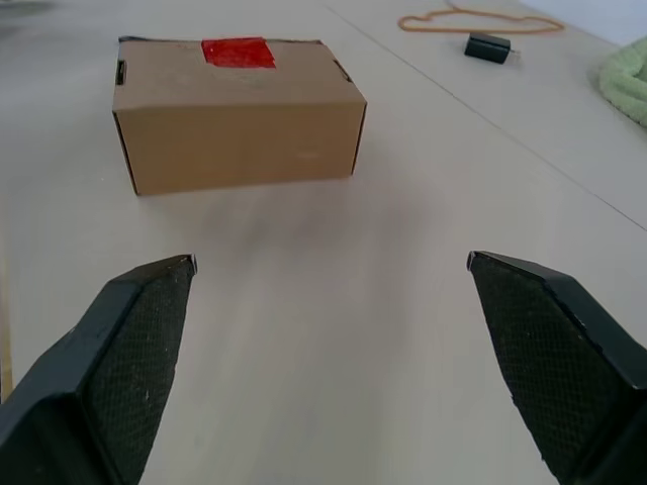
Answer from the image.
1. distance from camera to the box near x=238, y=110? Answer in a sentence.
The box near x=238, y=110 is at a depth of 0.234 m.
2. Between the spot at pixel x=478, y=119 and the spot at pixel x=248, y=221, which is nearer the lens? Answer in a sentence.
Between the spot at pixel x=478, y=119 and the spot at pixel x=248, y=221, the nearer to the camera turns out to be the spot at pixel x=248, y=221.
3. Is it the spot at pixel x=410, y=433 or the spot at pixel x=126, y=375 that's closer to the camera? Answer in a sentence.
Of the spot at pixel x=410, y=433 and the spot at pixel x=126, y=375, the camera is closer to the spot at pixel x=126, y=375.
4. please estimate depth for the spot at pixel x=546, y=312
Answer in a sentence.
By my estimate, the spot at pixel x=546, y=312 is 0.071 m from the camera.
5. distance from camera to the spot at pixel x=554, y=349? Answer in a sentence.
In this image, the depth of the spot at pixel x=554, y=349 is roughly 0.069 m.
